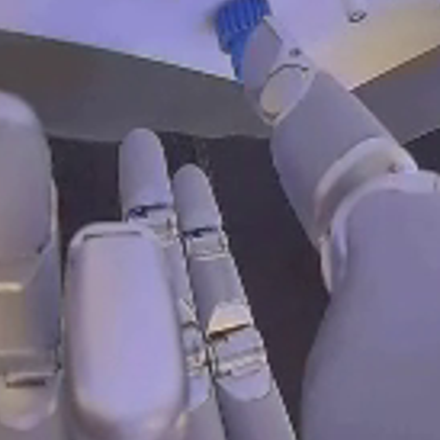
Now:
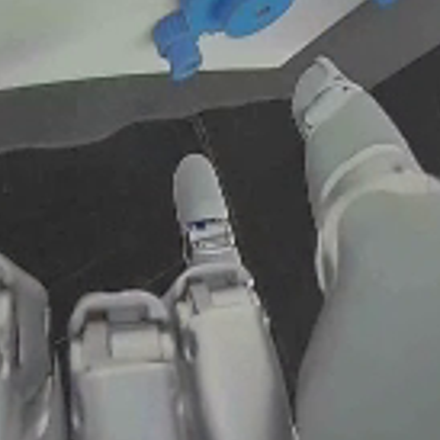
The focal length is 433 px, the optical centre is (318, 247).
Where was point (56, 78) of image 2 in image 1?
[85, 40]
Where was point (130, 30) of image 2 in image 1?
[194, 0]
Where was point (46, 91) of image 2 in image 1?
[68, 56]
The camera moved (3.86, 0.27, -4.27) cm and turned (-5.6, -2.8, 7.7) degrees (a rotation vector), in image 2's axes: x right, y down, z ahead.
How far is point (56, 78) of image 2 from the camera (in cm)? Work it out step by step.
Same point in image 1: (85, 40)
Lens distortion: too large to triangulate
Estimated depth ≈ 17.5 cm
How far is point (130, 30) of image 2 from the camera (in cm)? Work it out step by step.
Same point in image 1: (194, 0)
Lens distortion: too large to triangulate
Estimated depth ≈ 17.8 cm
